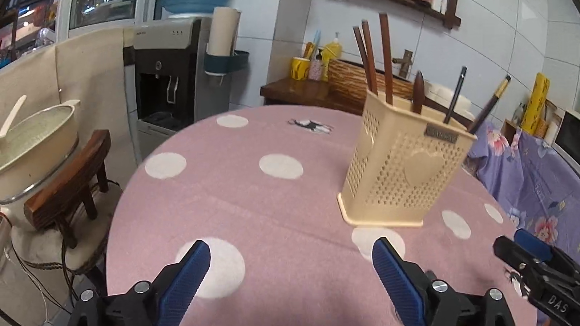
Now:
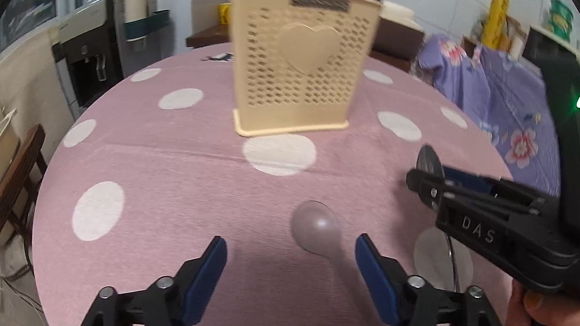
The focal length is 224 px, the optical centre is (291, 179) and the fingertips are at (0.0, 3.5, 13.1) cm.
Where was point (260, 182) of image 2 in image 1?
[369, 270]
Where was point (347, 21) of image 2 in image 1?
[451, 151]
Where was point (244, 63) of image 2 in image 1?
[376, 172]
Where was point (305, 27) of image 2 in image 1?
[426, 153]
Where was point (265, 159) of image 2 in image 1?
[370, 250]
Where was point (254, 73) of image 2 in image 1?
[379, 180]
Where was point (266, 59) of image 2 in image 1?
[392, 172]
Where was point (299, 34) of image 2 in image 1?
[420, 157]
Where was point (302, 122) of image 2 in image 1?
[394, 219]
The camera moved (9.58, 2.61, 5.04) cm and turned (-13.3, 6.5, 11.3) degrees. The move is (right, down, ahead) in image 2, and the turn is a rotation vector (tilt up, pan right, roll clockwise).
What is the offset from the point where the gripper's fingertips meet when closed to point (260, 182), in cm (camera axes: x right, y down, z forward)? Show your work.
Same point in image 1: (369, 270)
Lens distortion: too large to triangulate
Depth by eye: about 18.9 cm
Right of the camera = (x - centre x) * depth / focal length = (260 - 291) * 18.9 / 224 = -2.6 cm
Down from the camera = (y - centre y) * depth / focal length = (182 - 179) * 18.9 / 224 = 0.3 cm
From the fingertips = (right, down, depth) - fingertips = (-2.6, 0.3, 18.9) - (0.0, 3.5, 13.1) = (-2.6, -3.2, 5.8) cm
Would the fingertips close on that exact spot? no
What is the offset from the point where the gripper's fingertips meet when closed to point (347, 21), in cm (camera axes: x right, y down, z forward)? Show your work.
Same point in image 1: (451, 151)
Lens distortion: too large to triangulate
Depth by eye: about 15.6 cm
Right of the camera: about 5.0 cm
Down from the camera: about -14.0 cm
From the fingertips = (right, down, depth) - fingertips = (5.0, -14.0, 15.6) - (0.0, 3.5, 13.1) = (5.0, -17.5, 2.5) cm
Would the fingertips close on that exact spot? no
